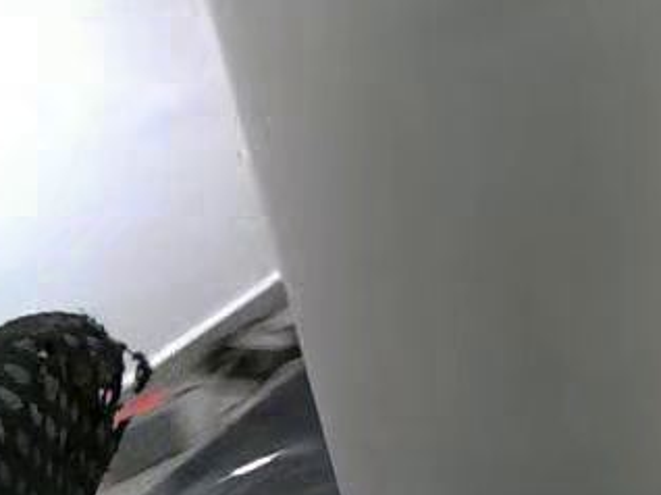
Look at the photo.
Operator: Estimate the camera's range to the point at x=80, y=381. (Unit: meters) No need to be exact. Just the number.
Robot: 0.08
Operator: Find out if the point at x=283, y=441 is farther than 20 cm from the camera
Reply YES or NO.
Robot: YES
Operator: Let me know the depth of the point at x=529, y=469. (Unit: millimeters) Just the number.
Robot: 55
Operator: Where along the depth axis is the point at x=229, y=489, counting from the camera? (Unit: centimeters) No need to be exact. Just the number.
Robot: 31
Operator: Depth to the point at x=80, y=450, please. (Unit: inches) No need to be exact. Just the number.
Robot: 3
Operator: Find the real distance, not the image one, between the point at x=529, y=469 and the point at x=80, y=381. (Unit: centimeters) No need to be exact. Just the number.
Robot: 5
